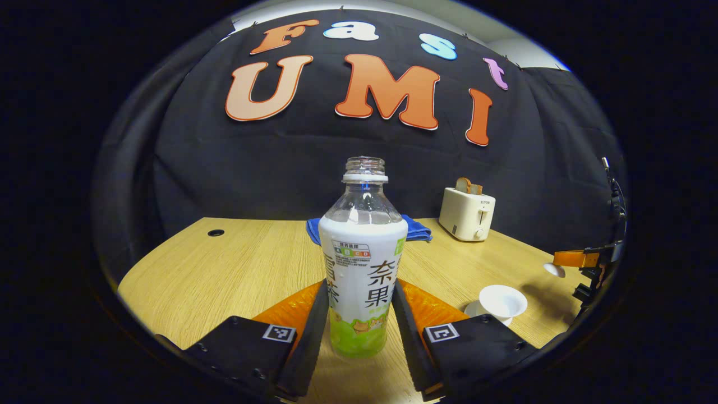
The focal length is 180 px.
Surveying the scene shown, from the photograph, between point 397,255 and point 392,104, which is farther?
point 392,104

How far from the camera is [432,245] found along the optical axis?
0.489 metres

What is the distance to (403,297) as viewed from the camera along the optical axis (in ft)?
0.357

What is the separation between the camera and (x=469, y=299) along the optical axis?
0.786 feet

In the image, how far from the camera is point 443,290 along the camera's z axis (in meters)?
0.281

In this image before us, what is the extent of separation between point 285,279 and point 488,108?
1049mm

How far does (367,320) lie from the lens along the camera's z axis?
10.8cm

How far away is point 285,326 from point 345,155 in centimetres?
56.0

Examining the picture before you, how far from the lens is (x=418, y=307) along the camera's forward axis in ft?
0.303

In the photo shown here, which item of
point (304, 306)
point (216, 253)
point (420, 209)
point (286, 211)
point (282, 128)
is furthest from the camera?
point (420, 209)

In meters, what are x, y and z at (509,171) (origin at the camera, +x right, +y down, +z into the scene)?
(0.786, -0.199, 0.681)

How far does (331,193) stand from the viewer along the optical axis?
2.001ft

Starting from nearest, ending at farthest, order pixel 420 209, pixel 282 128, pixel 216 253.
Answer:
pixel 216 253 < pixel 282 128 < pixel 420 209

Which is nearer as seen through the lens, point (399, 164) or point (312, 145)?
point (312, 145)

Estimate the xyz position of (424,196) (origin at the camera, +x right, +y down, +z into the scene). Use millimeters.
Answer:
(261, -42, 684)

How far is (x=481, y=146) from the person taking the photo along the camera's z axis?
636 mm

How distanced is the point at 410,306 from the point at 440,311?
0.80 inches

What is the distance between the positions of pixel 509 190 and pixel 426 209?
0.520m

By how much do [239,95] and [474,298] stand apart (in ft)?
3.013

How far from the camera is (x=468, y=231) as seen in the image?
1.638ft

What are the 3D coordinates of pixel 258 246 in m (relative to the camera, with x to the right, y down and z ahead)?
(-0.262, 0.122, 0.405)

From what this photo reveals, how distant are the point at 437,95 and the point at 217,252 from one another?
915mm
